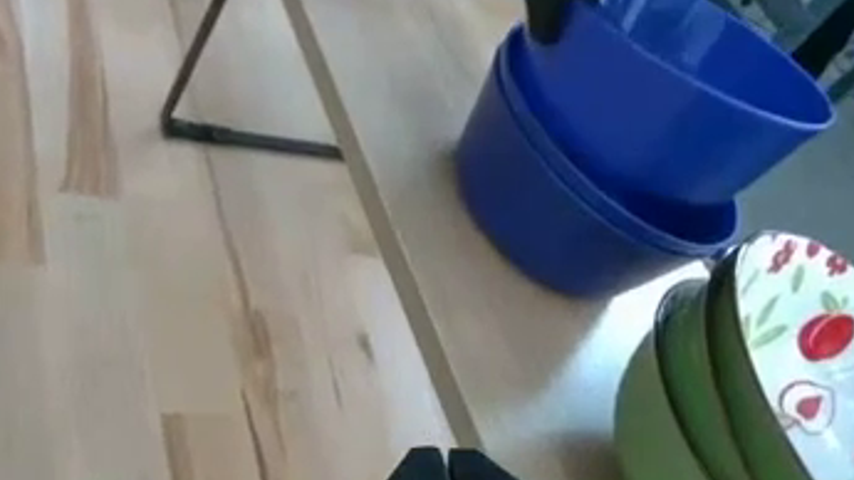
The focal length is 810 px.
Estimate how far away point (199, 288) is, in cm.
42.3
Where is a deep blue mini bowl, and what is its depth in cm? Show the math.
Location: (592, 248)
Edges: (472, 111), (666, 269)
Size in the image = sqrt((666 - 472)^2 + (269 - 111)^2) = 250 px
Actual size ≈ 9.5 cm
Depth = focal length * actual size / size in the image = 810 * 9.5 / 250 = 30.8 cm
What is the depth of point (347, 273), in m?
0.487
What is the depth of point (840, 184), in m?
3.499
